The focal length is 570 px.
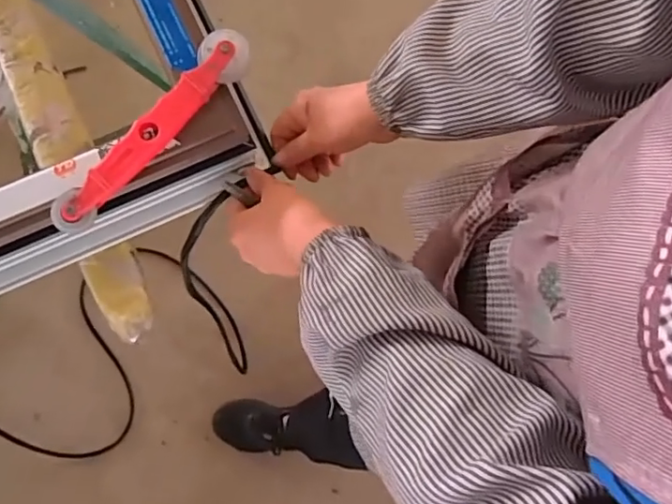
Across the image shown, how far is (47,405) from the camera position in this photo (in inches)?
49.90

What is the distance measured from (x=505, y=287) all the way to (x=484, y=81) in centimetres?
14.1

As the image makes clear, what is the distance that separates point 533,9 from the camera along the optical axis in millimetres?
355

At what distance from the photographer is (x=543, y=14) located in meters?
0.35

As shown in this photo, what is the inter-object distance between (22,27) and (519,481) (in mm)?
541

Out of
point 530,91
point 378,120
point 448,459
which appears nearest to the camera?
point 448,459

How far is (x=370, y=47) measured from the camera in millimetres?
1536

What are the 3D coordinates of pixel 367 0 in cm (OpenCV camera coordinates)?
(8.2, -69.0, 150.7)

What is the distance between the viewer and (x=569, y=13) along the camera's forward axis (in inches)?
13.70

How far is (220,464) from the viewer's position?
4.253ft

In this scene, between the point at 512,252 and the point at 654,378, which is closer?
the point at 654,378

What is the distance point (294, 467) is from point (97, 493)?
43.4 cm

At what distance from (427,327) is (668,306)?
155 mm

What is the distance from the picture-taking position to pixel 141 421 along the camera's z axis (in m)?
1.26

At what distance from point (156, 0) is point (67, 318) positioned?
1139 mm

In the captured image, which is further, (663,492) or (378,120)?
(378,120)

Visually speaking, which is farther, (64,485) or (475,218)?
(64,485)

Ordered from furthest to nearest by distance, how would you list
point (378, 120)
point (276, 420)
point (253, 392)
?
1. point (253, 392)
2. point (276, 420)
3. point (378, 120)

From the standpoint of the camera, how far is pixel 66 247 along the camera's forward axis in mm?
467

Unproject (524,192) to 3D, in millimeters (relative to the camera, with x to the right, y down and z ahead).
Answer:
(127, -44, 419)

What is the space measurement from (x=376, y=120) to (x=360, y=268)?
0.391 feet

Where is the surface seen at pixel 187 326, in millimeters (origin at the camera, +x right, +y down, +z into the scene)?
(-344, 166, 1285)

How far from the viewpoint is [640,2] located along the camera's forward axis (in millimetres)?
336
